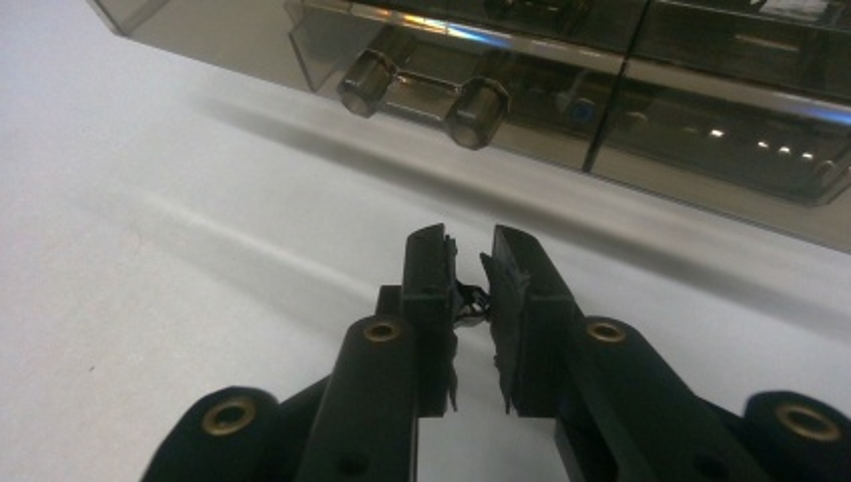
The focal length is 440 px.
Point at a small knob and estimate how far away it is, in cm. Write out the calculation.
Pixel: (364, 83)
Endpoints: (350, 111), (378, 58)
Apparent span = sqrt((378 - 350)**2 + (111 - 58)**2) = 60 px
Actual span ~ 1.2 cm
Distance from the camera = focal length * actual span / apparent span = 440 * 1.2 / 60 = 8.8 cm
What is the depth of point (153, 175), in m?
0.192
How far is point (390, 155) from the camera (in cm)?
18.8
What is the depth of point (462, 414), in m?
0.131
